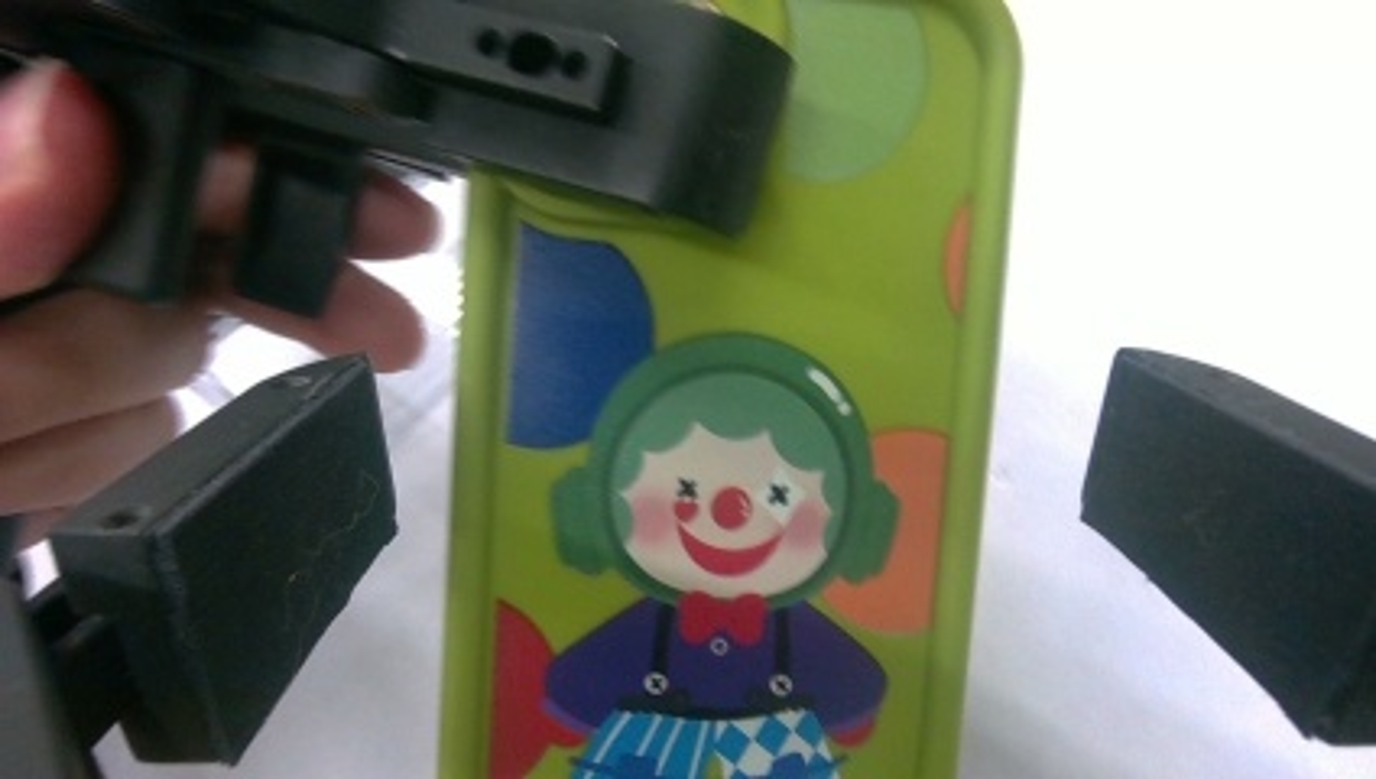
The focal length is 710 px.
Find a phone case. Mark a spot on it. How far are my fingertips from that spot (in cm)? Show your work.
Where the fingertips would meet: pixel (742, 430), depth ≈ 11.2 cm
Phone case: pixel (728, 387), depth ≈ 8.2 cm
Ahead = object depth - fingertip depth = 8.2 - 11.2 = -3.0 cm
Right of the fingertips ≈ -0.4 cm
Down from the fingertips ≈ -0.7 cm
Distance = sqrt(ahead^2 + right^2 + down^2) = sqrt((-3.0)^2 + (-0.4)^2 + (-0.7)^2) = 3.1 cm
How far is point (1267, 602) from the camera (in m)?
0.080
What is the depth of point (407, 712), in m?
0.186
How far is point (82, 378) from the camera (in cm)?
8.4
